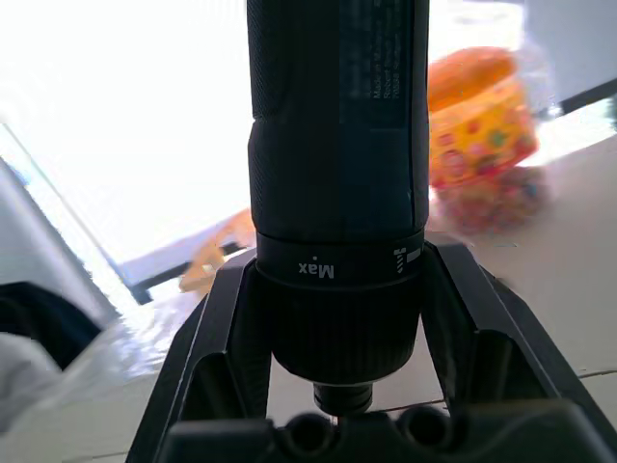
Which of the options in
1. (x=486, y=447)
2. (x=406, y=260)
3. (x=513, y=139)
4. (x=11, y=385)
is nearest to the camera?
(x=486, y=447)

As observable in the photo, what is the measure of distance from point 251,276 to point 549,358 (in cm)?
5.9

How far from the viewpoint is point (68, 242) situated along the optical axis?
1060 mm

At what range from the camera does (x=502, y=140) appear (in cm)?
40.3

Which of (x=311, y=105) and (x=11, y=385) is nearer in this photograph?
(x=311, y=105)

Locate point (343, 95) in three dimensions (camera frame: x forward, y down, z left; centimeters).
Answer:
(6.5, -2.4, -0.6)

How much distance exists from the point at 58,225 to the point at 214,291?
1.188m

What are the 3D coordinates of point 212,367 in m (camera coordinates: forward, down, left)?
(0.062, 0.023, 0.016)

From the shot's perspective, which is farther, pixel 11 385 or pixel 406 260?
pixel 11 385

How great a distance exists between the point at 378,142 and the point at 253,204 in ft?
0.097

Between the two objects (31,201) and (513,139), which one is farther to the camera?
(31,201)

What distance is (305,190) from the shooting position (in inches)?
2.76

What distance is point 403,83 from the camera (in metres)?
0.067

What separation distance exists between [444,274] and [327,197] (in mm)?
28

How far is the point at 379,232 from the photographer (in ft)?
0.232

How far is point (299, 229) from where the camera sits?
2.83 inches

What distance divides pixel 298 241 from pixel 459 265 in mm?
32

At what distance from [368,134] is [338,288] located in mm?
30

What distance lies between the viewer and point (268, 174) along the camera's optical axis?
0.241 ft

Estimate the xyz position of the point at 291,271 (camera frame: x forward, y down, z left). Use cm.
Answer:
(7.6, 0.8, 0.4)

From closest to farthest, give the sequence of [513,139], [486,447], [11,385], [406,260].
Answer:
[486,447] < [406,260] < [513,139] < [11,385]

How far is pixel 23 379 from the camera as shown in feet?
2.612

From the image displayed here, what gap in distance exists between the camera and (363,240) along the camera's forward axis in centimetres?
7.1
